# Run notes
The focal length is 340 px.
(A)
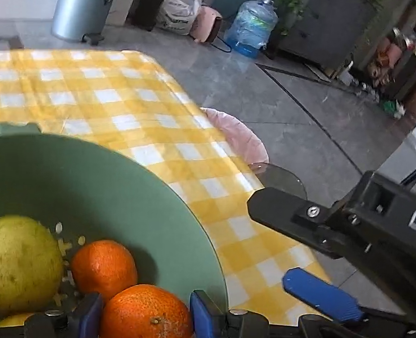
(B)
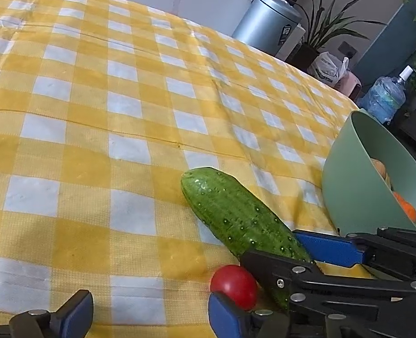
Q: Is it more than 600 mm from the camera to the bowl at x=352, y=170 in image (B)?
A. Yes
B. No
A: B
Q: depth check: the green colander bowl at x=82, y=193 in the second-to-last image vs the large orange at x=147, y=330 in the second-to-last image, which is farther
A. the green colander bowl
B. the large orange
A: A
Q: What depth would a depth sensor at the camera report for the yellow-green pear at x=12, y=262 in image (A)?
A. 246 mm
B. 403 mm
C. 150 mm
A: C
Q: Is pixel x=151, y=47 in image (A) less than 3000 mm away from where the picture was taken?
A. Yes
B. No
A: A
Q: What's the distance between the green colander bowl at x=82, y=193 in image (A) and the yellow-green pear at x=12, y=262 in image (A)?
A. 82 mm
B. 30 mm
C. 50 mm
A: A
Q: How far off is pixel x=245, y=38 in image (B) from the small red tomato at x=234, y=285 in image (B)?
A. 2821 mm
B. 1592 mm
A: B
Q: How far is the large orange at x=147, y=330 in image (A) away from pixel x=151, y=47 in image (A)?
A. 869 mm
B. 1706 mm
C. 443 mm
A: B
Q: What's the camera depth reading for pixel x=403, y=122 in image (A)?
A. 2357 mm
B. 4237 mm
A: B
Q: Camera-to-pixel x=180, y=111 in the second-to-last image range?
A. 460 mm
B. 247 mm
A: A
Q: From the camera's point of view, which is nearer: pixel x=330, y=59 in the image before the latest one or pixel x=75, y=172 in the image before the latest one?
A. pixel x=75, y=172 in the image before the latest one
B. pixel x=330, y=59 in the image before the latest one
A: A
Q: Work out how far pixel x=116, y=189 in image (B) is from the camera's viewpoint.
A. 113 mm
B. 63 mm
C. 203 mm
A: C
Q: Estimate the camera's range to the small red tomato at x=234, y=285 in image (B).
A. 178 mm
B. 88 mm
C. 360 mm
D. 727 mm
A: A
